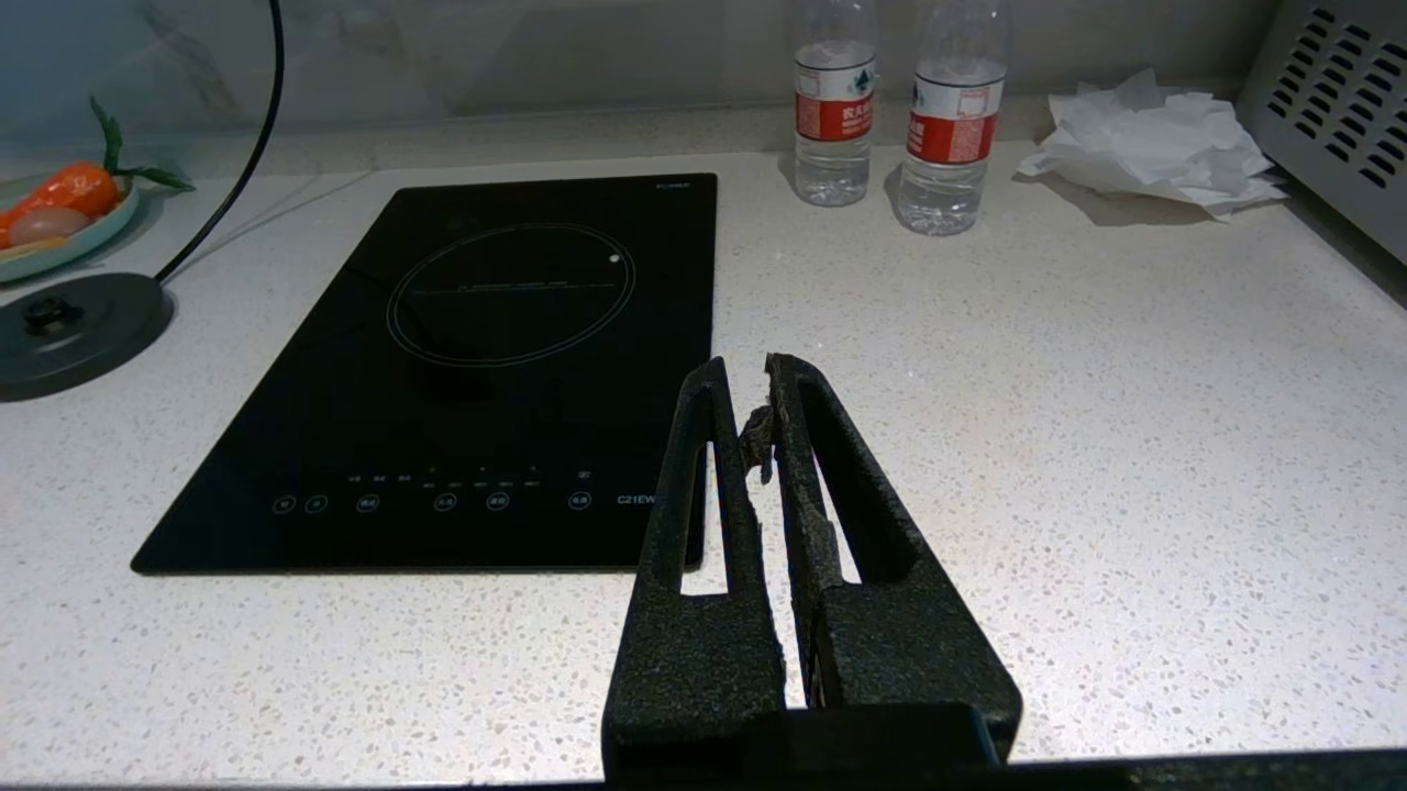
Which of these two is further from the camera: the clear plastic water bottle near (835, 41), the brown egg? The brown egg
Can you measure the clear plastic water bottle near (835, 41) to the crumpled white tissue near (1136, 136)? About 27.5 cm
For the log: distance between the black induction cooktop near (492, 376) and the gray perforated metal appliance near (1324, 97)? About 64.5 cm
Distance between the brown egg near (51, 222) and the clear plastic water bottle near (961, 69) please About 76.3 cm
